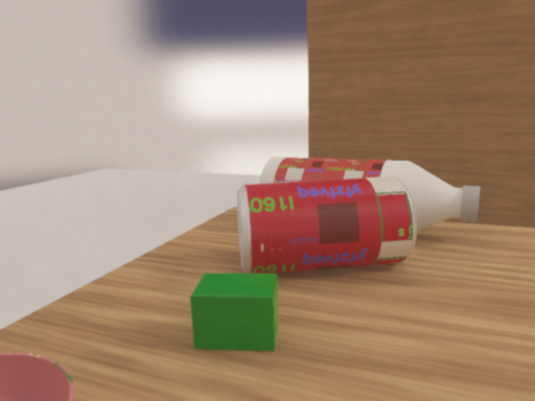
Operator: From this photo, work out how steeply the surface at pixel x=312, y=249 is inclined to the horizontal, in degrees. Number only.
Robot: 77
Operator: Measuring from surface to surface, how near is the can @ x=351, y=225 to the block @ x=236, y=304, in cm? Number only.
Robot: 4.3
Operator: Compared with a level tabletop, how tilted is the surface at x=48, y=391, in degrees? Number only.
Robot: 73
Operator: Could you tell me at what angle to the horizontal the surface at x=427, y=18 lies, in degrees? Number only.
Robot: 90
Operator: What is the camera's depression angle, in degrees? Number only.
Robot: 13
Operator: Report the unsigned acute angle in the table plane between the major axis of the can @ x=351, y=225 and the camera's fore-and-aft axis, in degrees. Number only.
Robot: 83
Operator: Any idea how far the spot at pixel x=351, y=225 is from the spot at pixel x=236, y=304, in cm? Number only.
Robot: 11.0
